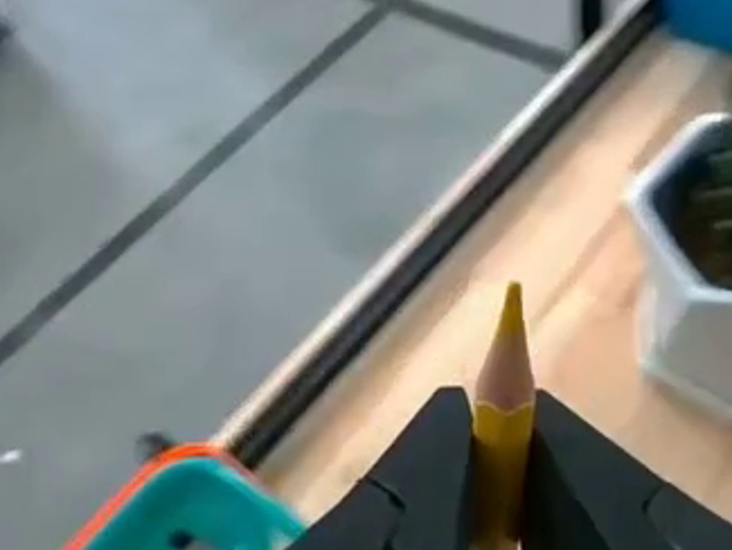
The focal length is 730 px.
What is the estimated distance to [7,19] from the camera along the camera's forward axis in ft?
9.708

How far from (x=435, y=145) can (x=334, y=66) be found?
0.516m

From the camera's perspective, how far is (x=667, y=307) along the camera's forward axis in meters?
0.389

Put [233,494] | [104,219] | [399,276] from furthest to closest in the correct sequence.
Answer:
[104,219] > [399,276] > [233,494]

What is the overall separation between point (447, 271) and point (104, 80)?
2269 mm

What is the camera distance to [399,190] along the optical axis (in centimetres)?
186.6

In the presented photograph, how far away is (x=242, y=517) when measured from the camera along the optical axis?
460 millimetres

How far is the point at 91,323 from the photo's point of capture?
1888mm

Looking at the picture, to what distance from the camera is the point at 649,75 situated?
629 millimetres

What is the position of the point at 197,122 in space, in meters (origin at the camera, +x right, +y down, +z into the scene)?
(-0.501, -0.455, 2.266)

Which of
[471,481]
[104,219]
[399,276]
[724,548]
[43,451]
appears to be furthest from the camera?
[104,219]

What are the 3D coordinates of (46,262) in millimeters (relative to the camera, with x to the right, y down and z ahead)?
(-865, -32, 2077)

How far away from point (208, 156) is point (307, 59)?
449mm

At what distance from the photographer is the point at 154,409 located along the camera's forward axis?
167.9 centimetres

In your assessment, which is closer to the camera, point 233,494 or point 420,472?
point 420,472

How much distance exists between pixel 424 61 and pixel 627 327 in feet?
5.811

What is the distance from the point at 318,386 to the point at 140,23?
2.487 m

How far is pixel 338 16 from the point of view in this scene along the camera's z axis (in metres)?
2.398

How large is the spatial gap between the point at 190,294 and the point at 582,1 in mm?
1356

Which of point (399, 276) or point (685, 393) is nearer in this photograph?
point (685, 393)

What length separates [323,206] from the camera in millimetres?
1908

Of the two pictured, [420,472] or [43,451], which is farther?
[43,451]

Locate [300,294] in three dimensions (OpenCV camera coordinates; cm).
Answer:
(-15.1, 4.7, 175.7)
